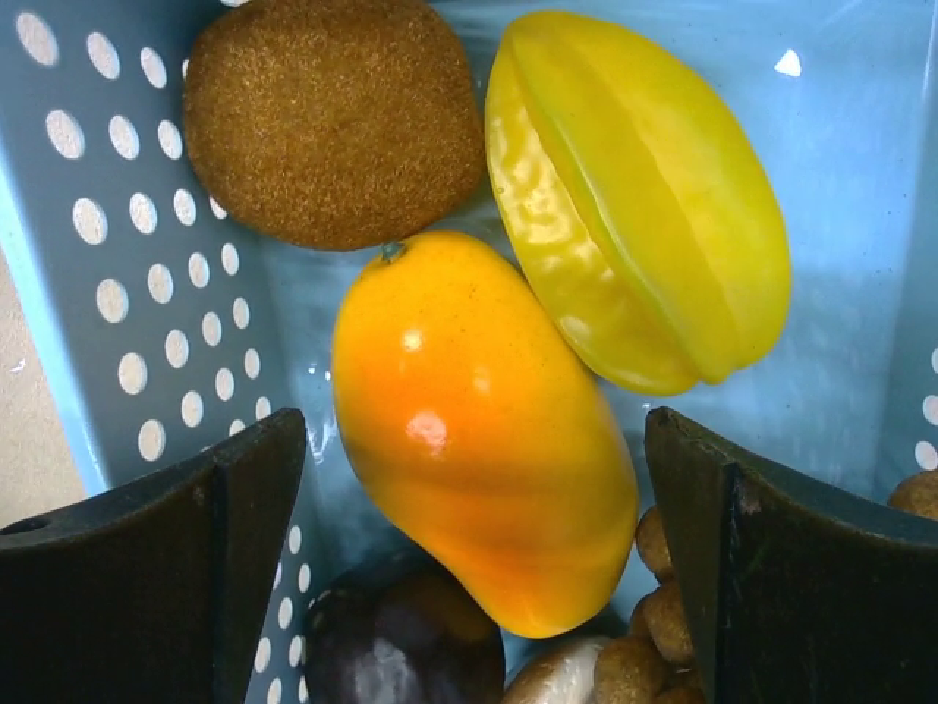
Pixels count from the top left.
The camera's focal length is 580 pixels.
To get my fingers lined up with the brown round fruit seen at (333, 121), which way and how far do I move sideways?
a: right 3 centimeters
b: left 3 centimeters
Answer: b: left 3 centimeters
How far ahead, along the approach direction, is the light blue tray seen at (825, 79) from the gripper fingers?
a: 24 centimeters
b: 13 centimeters
c: 7 centimeters
d: 43 centimeters
Answer: c: 7 centimeters
Which way to the light blue tray from the tool tip, left or right?
a: right
b: left
Answer: a: right
how far till the fingertips are even with the brown round fruit seen at (333, 121)
a: 3 centimeters
b: 2 centimeters
Answer: a: 3 centimeters
